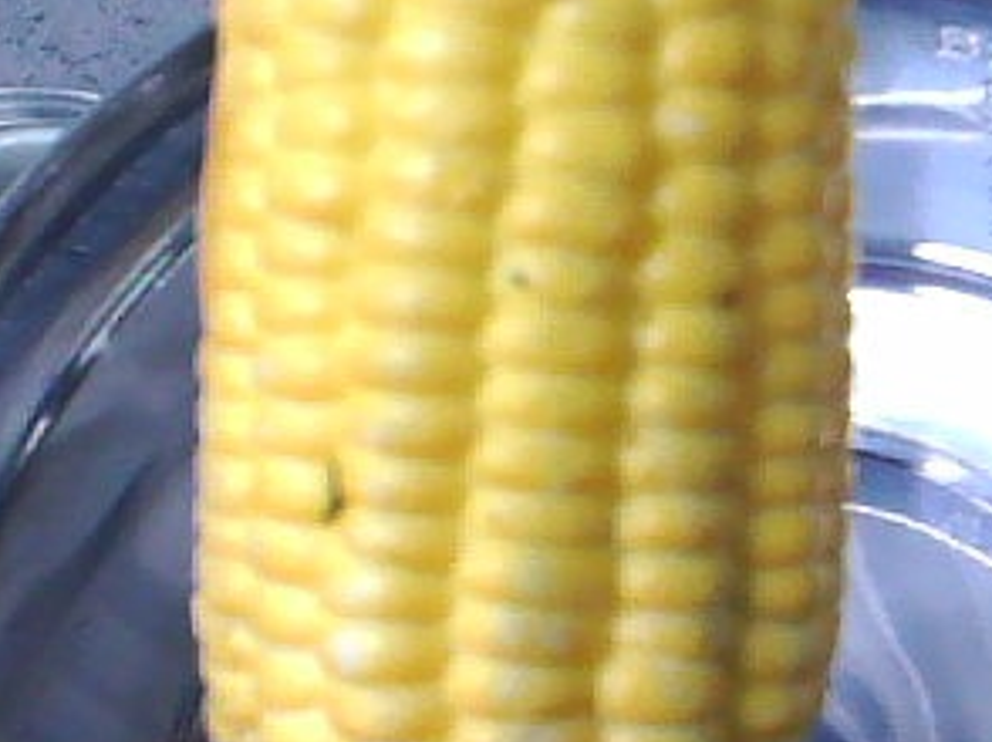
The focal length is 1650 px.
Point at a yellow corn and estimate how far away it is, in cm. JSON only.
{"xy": [528, 345], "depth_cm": 9.0}
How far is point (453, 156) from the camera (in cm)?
9.0
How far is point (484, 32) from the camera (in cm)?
8.9
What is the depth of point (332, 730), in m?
0.09
